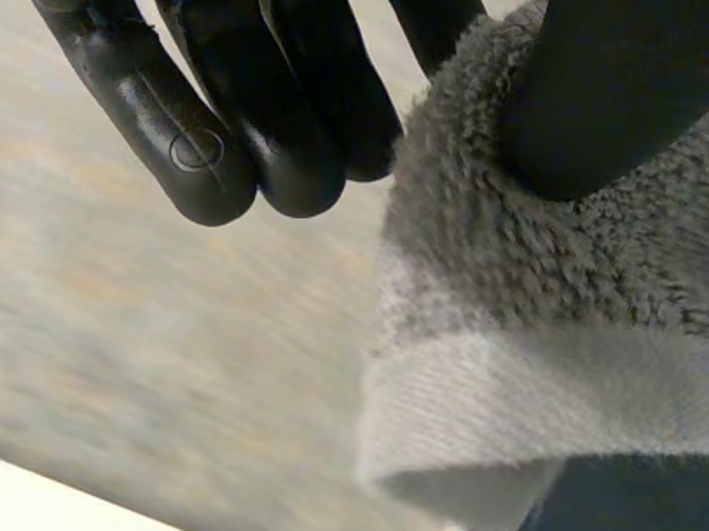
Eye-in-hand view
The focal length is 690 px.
Query: Can you see whether point (119, 227) or point (556, 521) is farther from the camera? Format: JSON
Result: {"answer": "point (119, 227)"}
Query: Can you see whether point (393, 526) or point (571, 503) is farther from the camera? Format: JSON
Result: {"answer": "point (393, 526)"}
Query: camera to point (213, 376) distance pls
Answer in cm. Format: JSON
Result: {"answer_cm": 64.3}
Query: depth of point (231, 257)
Answer in cm. Format: JSON
Result: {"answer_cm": 62.9}
Query: Compute the depth of point (56, 516) in camera coordinates. Answer in cm. Format: JSON
Result: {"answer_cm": 60.7}
Query: distance point (231, 257) and point (556, 521)
Answer in cm. Format: JSON
Result: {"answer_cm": 35.2}
